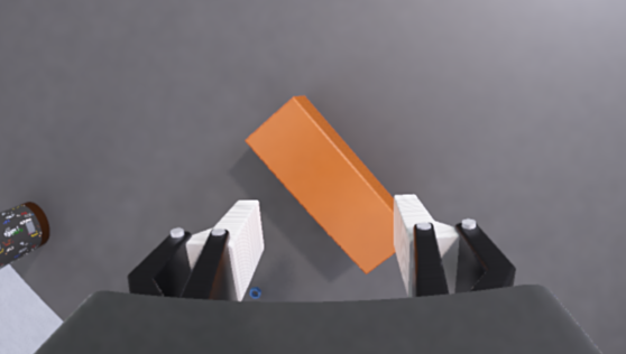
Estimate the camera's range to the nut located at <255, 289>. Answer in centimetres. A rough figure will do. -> approximately 35 centimeters
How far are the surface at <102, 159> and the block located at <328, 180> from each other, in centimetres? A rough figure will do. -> approximately 23 centimeters
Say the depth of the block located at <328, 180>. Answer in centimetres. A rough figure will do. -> approximately 26 centimeters
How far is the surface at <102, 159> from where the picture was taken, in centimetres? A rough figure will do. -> approximately 35 centimeters
